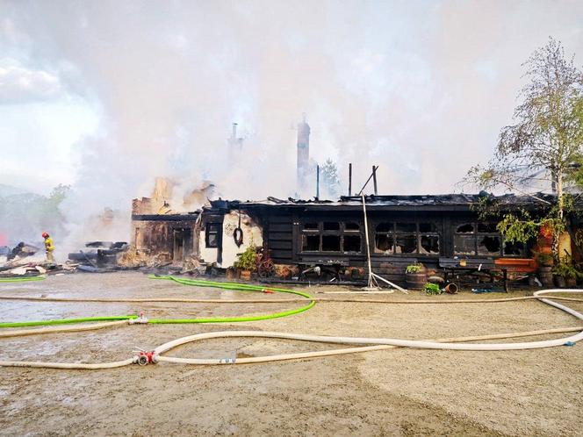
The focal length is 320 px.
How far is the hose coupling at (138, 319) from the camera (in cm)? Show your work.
Opposite edges: (128, 321), (148, 321)
Actual size ≈ 41.0 cm
Size in the image = 148 - 128 = 20 px
Depth = focal length × actual size / size in the image = 320 × 41.0 / 20 = 656.0 cm
